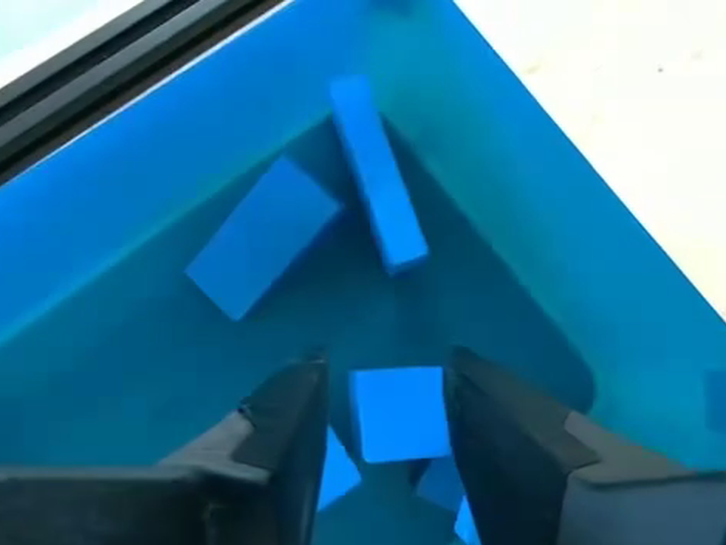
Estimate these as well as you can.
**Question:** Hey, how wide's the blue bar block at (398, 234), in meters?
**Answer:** 0.017 meters

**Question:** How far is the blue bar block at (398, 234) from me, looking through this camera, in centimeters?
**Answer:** 19.1 centimeters

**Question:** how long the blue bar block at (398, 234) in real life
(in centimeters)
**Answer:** 7.9 centimeters

